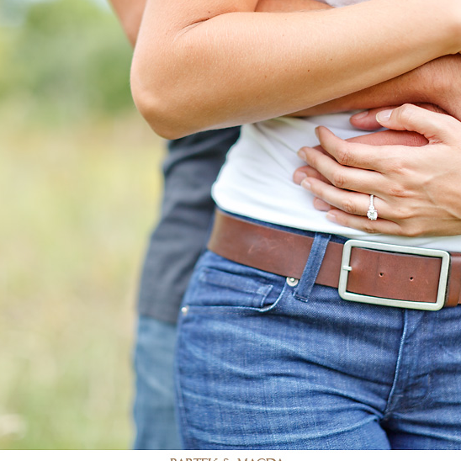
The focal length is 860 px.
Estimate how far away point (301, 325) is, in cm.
72.8
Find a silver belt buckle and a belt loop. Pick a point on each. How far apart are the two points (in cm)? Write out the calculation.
Silver belt buckle: at (388, 300), depth ≈ 70.8 cm
Belt loop: at (312, 266), depth ≈ 71.6 cm
Difference in the image plane ≈ 6.8 cm
Depth difference = 71.6 - 70.8 = 0.8 cm
Total distance = √(difference in the image plane² + depth difference²) = √(6.8² + 0.8²) = 6.8 cm
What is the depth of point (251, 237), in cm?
74.8
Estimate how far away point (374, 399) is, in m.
0.73
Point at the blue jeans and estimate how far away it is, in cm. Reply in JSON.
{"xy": [364, 368], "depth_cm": 71.7}
